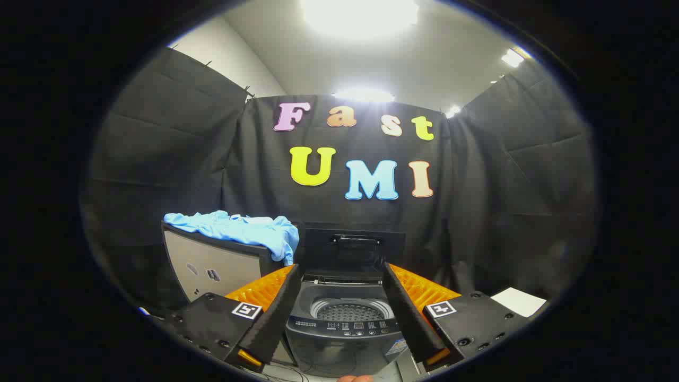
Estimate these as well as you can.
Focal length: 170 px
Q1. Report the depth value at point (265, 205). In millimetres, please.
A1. 1105mm

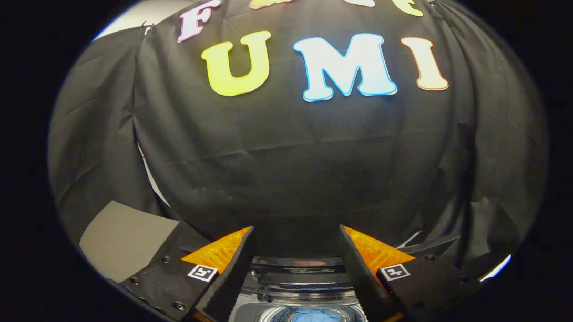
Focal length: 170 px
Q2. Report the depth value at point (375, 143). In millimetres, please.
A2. 593mm

